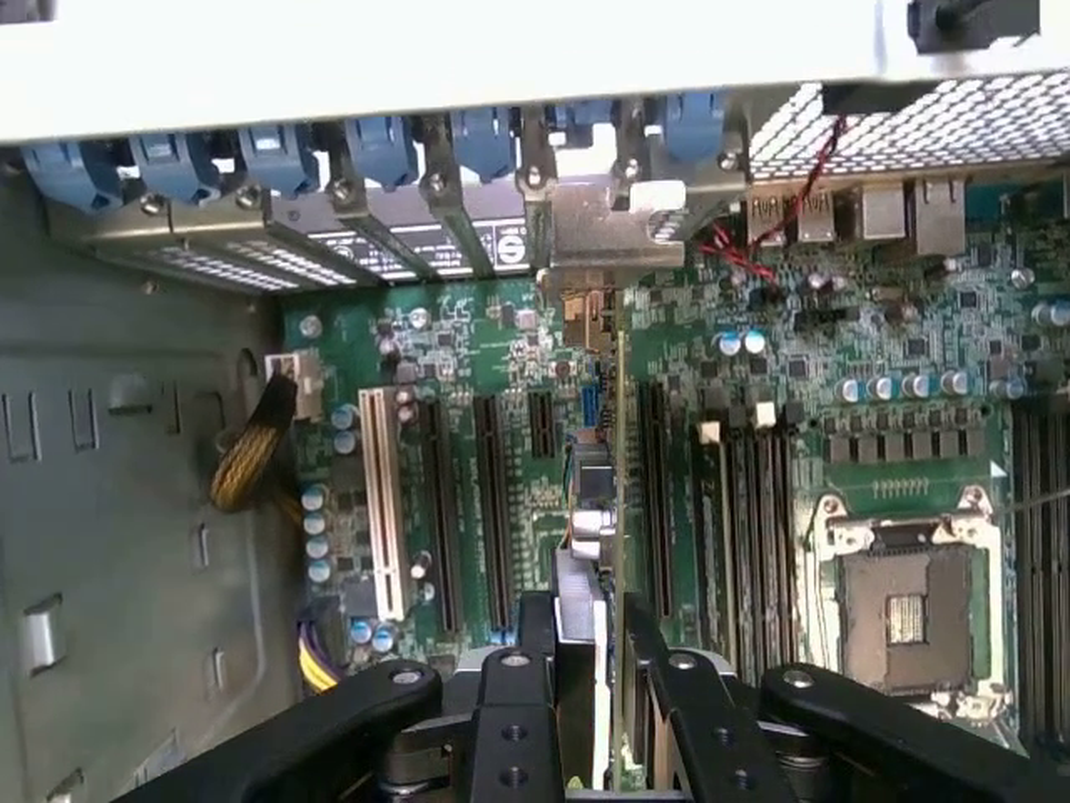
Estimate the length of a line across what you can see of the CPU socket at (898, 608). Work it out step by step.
Actual size ≈ 8.0 cm
Edge pixels: (800, 613), (1003, 603)
Apparent size = √((1003 - 800)² + (613 - 603)²) = 203 px
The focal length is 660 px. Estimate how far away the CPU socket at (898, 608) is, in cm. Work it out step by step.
Depth = focal length × actual size / apparent size = 660 × 8.0 / 203 = 26.0 cm
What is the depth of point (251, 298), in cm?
23.7
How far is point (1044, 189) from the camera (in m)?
0.236
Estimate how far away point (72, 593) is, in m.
0.143
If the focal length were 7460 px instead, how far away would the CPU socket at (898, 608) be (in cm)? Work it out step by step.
Depth = focal length × actual size / apparent size = 7460 × 8.0 / 203 = 294.0 cm
